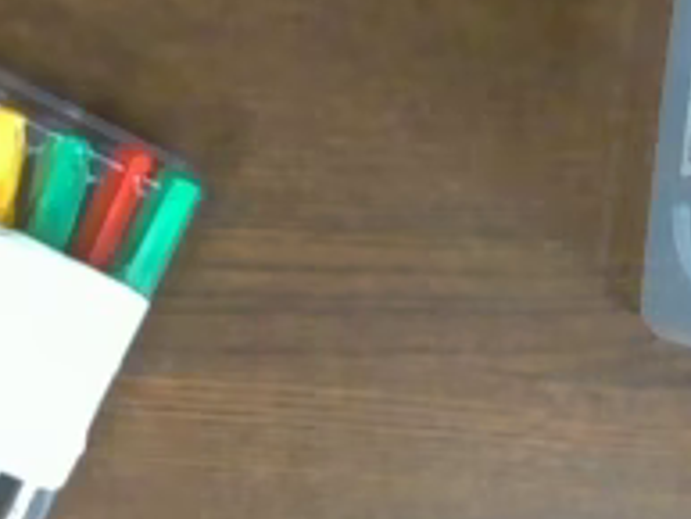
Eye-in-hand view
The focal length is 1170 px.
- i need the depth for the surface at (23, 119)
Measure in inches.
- About 10.5in
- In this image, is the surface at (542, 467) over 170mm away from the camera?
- Yes
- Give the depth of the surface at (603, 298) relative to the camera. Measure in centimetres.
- About 31.6cm
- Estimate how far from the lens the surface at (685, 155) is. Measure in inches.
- About 12.0in
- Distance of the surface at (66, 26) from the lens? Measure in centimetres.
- About 28.7cm
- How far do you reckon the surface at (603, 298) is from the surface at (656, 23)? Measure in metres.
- About 0.075m
